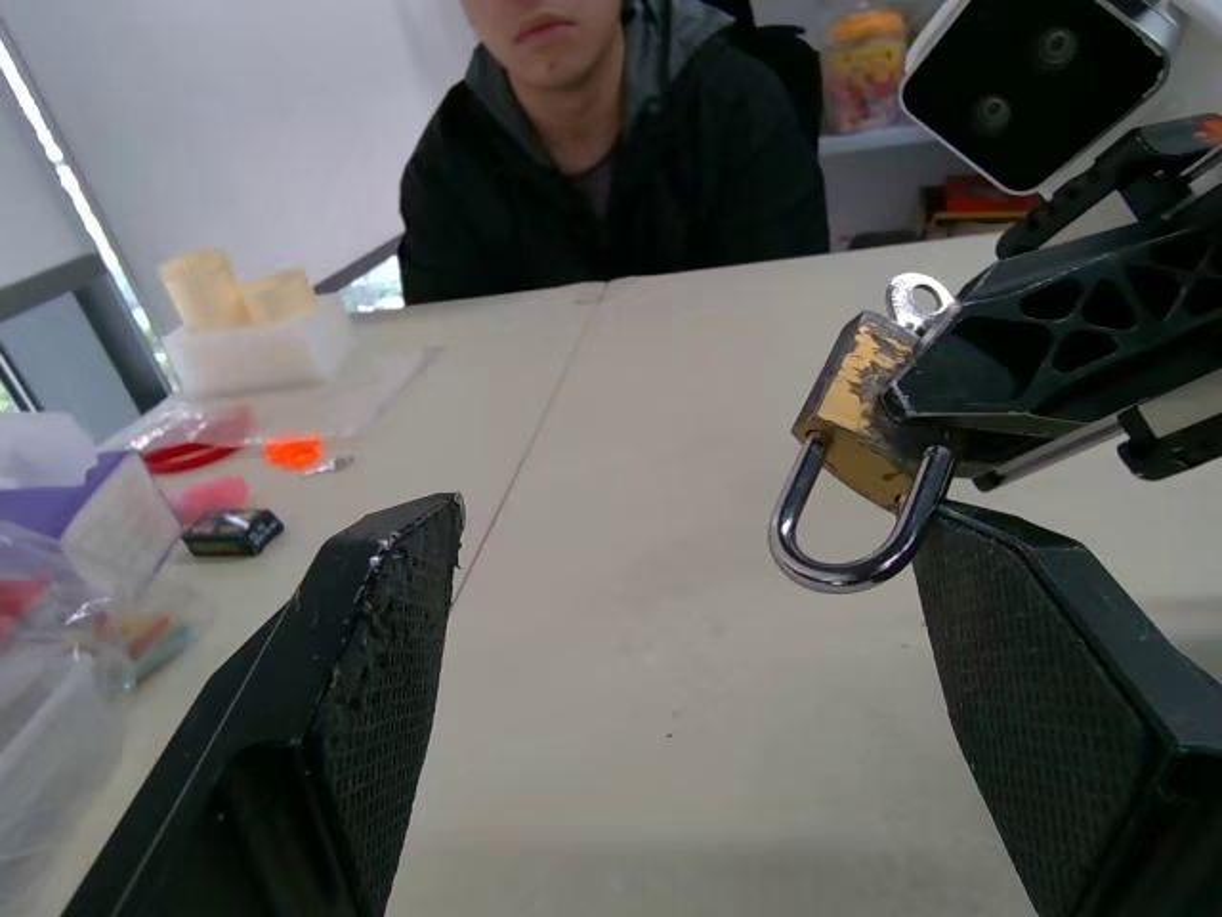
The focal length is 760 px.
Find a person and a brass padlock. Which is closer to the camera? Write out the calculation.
Person: pixel (611, 172), depth ≈ 80.0 cm
Brass padlock: pixel (860, 411), depth ≈ 10.1 cm
Depths: 10.1 < 80.0
Answer: brass padlock
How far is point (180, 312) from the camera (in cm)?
60.9
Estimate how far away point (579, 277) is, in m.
0.82
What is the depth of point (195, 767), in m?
0.06
